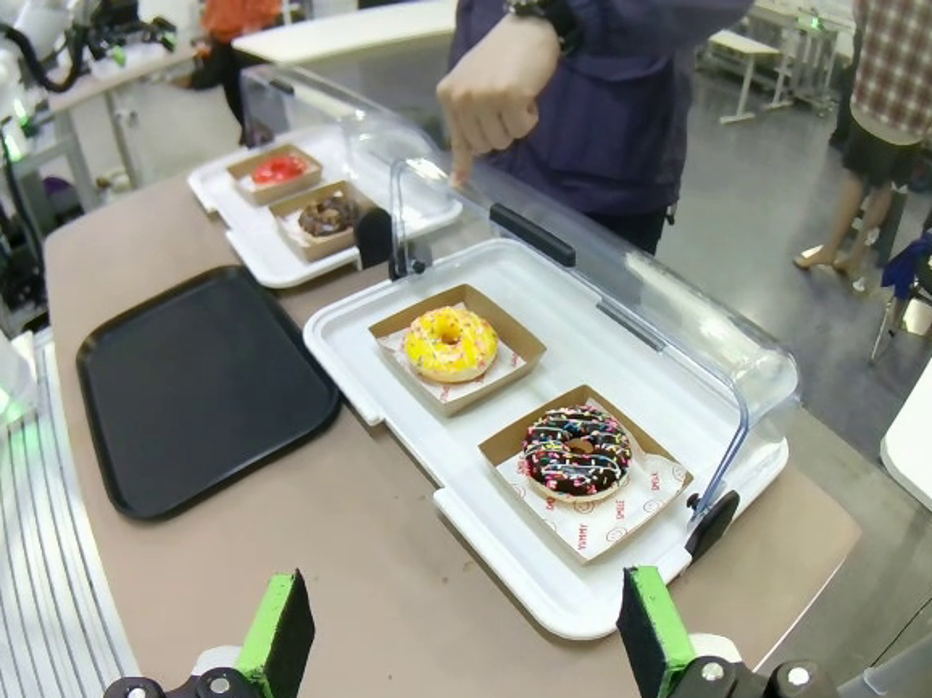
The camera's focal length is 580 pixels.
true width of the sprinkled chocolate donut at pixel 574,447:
0.090 m.
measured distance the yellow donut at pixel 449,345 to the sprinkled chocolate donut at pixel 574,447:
0.169 m.
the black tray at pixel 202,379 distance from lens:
0.586 m.
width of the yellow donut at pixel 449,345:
0.091 m.
